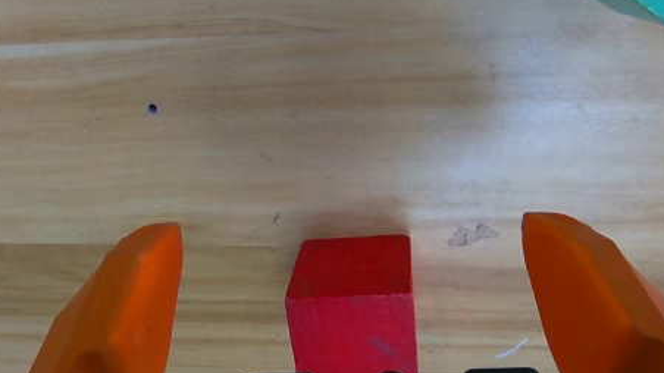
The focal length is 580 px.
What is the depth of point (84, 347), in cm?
9.2
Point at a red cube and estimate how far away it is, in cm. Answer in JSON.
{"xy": [351, 310], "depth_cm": 17.9}
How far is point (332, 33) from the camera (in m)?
0.186
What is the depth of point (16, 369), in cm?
26.2
